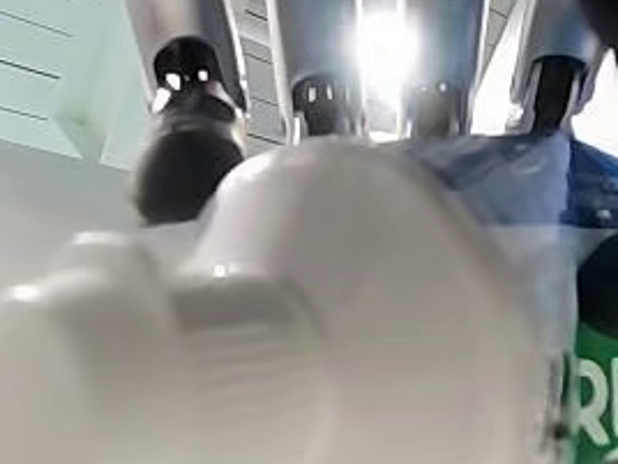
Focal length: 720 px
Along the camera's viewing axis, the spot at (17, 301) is 0.068 metres out.
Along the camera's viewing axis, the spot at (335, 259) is 0.080 metres out.
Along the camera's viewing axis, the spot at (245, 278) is 0.076 metres out.
